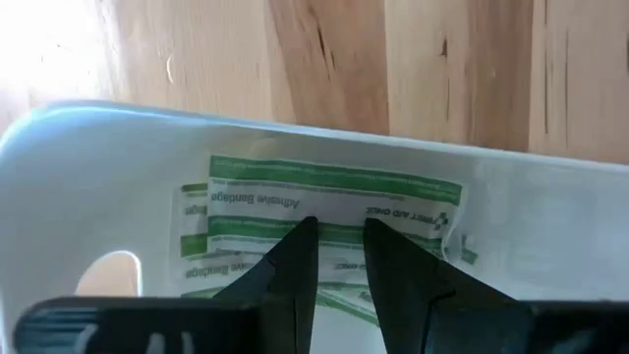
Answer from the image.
**State whether the green-printed strip near (228, 167) appears to the right or left of the fingertips in the image.**
left

**is the greenish strip near (193, 242) farther than 40 millimetres from the gripper fingertips, measured straight-line? Return a boolean.**
True

**In the camera image, is the green-printed strip near (228, 167) up or down from the greenish strip near (193, 242)?**
up

